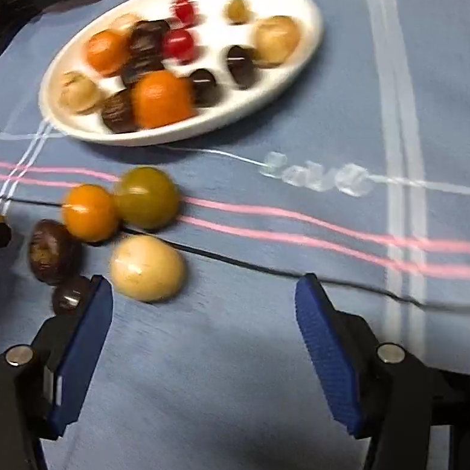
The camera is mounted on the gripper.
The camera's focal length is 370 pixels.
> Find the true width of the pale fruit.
1.7 in
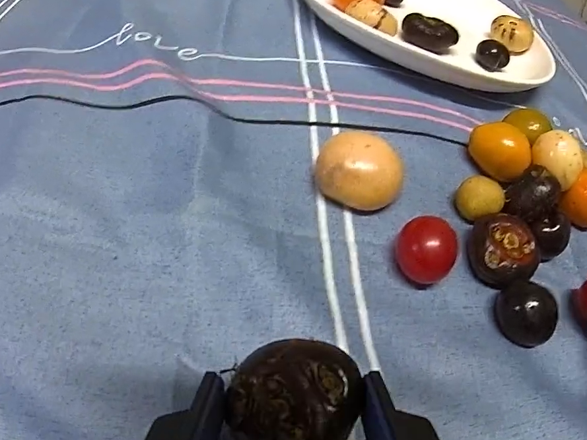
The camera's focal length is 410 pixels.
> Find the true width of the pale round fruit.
1.8 in
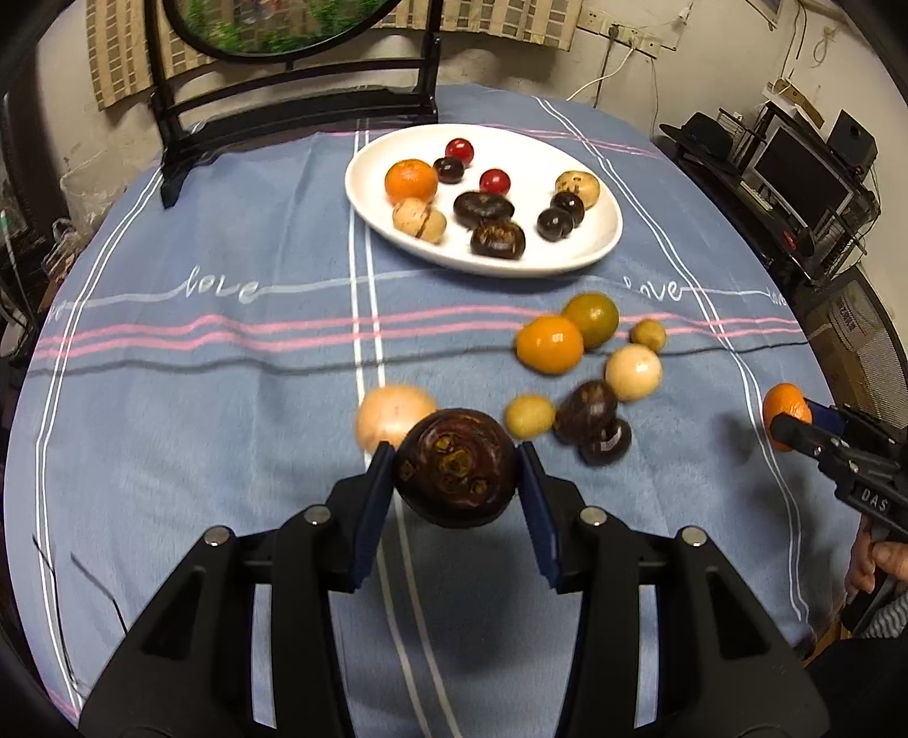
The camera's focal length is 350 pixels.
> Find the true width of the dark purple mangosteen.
1.6 in
